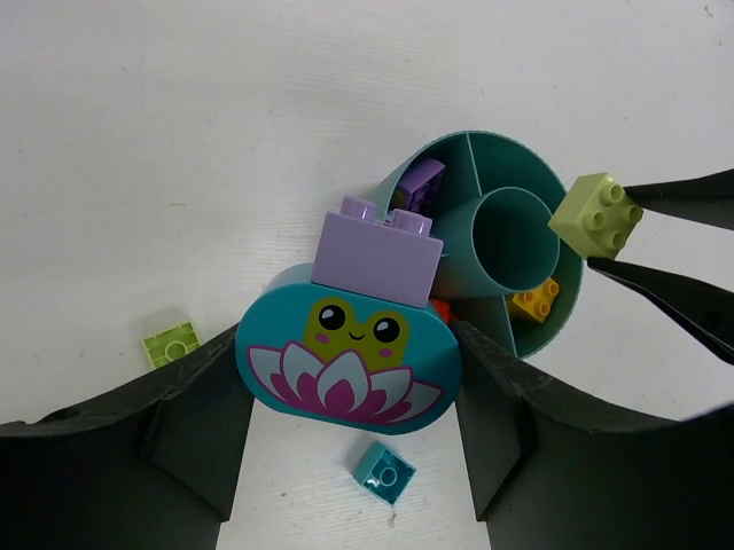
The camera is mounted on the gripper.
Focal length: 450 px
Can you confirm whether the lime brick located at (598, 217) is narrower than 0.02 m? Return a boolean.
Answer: False
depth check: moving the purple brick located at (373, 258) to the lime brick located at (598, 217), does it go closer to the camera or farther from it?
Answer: Farther
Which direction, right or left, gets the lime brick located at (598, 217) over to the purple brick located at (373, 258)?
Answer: Left
